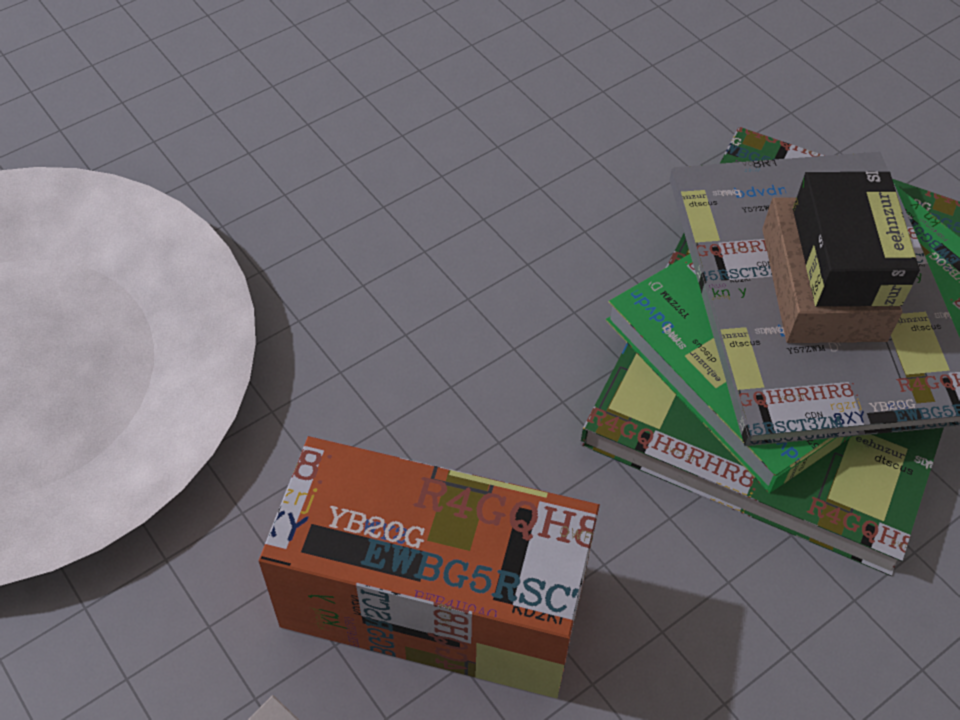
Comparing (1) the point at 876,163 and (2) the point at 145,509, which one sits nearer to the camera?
(2) the point at 145,509

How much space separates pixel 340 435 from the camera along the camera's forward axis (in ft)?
1.984

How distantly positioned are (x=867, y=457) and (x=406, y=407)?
0.758ft

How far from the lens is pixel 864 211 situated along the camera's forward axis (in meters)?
0.565

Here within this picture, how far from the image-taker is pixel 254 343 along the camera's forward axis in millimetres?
612

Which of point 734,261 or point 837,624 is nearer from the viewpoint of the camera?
point 837,624

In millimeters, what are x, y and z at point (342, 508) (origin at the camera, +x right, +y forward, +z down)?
(-58, 500, 62)

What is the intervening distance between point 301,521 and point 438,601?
0.068 m

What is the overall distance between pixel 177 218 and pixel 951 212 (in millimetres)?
436

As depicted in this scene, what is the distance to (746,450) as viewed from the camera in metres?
0.572

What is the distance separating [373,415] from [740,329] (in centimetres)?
19.1

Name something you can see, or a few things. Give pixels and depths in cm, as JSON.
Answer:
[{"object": "book", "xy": [808, 373], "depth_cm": 57.7}]

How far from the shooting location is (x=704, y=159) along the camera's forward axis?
719mm

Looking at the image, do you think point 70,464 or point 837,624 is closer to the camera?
point 837,624

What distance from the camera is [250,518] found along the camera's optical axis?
1.894ft

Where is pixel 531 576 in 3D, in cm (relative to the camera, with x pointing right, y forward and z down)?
(2.1, 48.4, 8.8)

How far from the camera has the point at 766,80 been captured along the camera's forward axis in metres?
0.759

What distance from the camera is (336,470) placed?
20.09 inches
